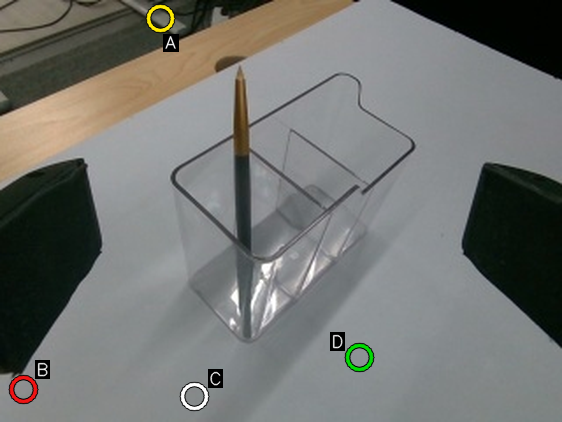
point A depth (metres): 1.584
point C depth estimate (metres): 0.204
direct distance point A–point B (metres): 1.703
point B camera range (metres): 0.194
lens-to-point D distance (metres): 0.229
